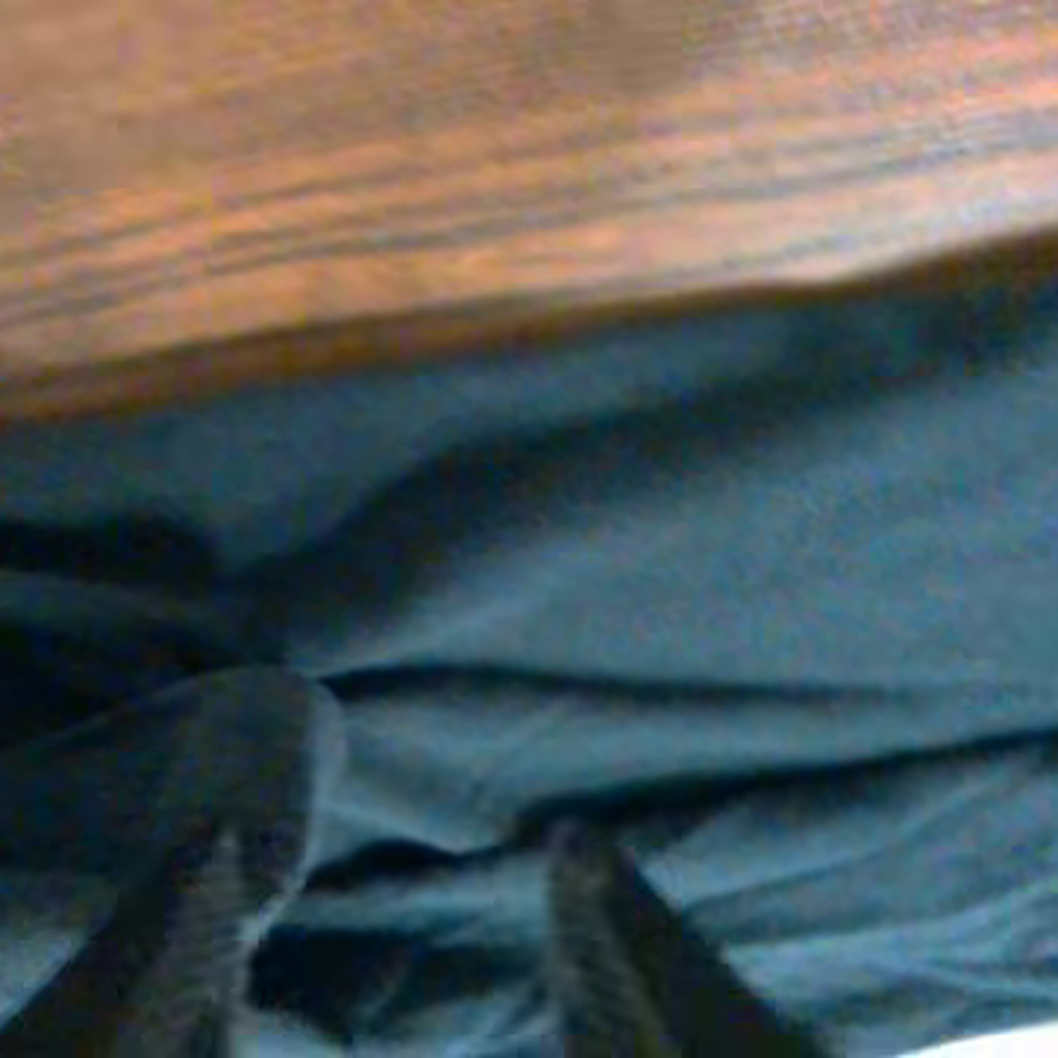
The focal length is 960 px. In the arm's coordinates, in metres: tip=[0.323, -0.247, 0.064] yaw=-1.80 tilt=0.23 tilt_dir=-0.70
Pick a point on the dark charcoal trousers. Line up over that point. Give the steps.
Dark charcoal trousers: at (783, 533)
Spot straight below the gripper: (361, 657)
Offset right in the image ≈ 0.069 m
Offset up in the image ≈ 0.017 m
Image right, in the arm's axes = (cos(yaw), sin(yaw)) = (cos(-1.80), sin(-1.80)) = (-0.227, -0.974)
Image up, in the arm's axes = (-sin(yaw), cos(yaw)) = (0.974, -0.227)
Move = offset right · image right + offset up · image up = 0.069 · (-0.227, -0.974) + 0.017 · (0.974, -0.227) = (0.001, -0.071) m
Target = tip + move = (0.323, -0.247) + (0.001, -0.071) = (0.324, -0.318) m
Length of the move = √(0.001² + (-0.071)²) = 0.071 m
Lined up before the move (within 0.02 m)? 0.071 ≥ 0.02, so no
